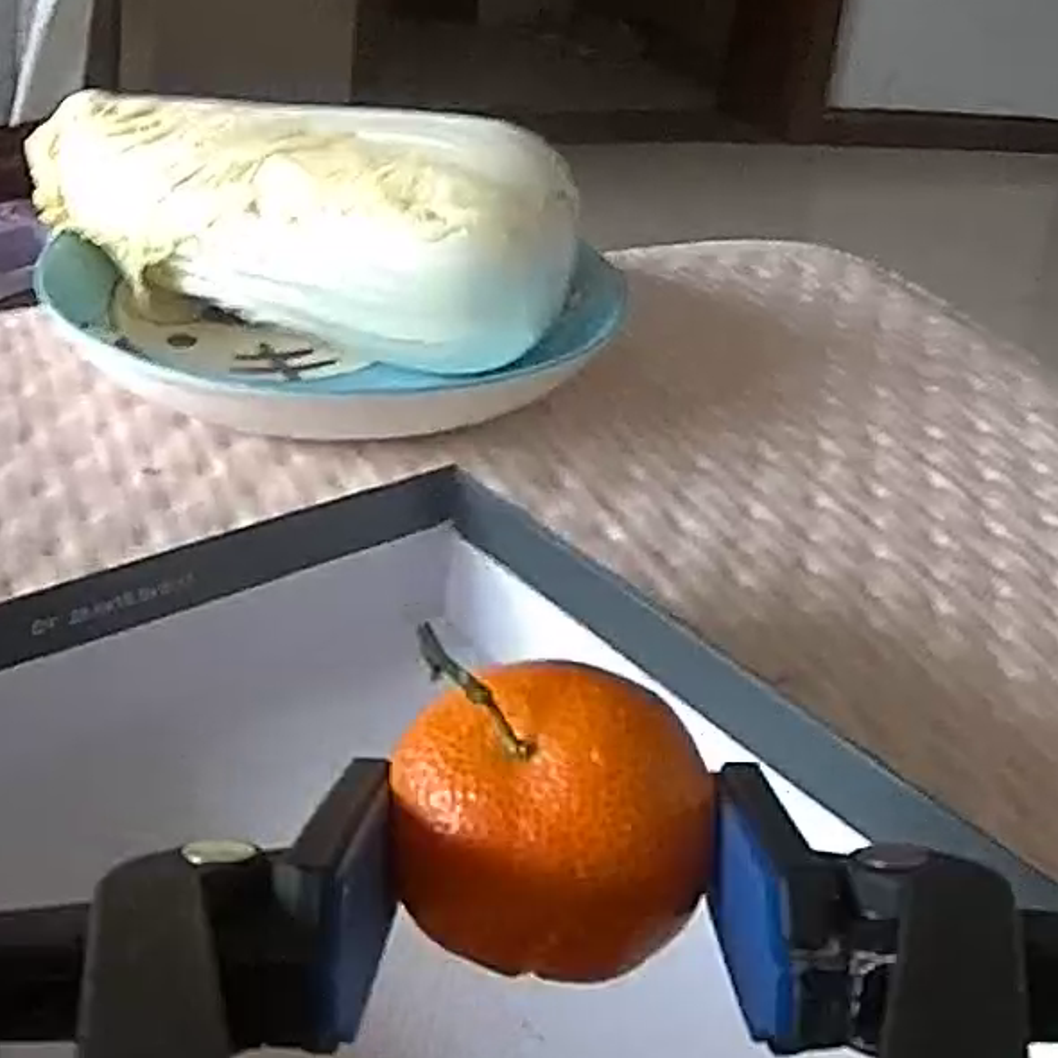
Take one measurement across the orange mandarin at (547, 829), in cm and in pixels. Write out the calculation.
Actual span ≈ 3.3 cm
Edges: (511, 978), (587, 666)
Apparent span = √((587 - 511)² + (978 - 666)²) = 321 px
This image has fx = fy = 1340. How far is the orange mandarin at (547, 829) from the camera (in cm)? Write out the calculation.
Distance = focal length · actual span / apparent span = 1340 · 3.3 / 321 = 13.8 cm
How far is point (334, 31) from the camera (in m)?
2.096
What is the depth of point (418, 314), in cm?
41.4
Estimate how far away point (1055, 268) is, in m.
2.310
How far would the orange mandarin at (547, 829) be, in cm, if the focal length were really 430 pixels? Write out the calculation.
Distance = focal length · actual span / apparent span = 430 · 3.3 / 321 = 4.4 cm
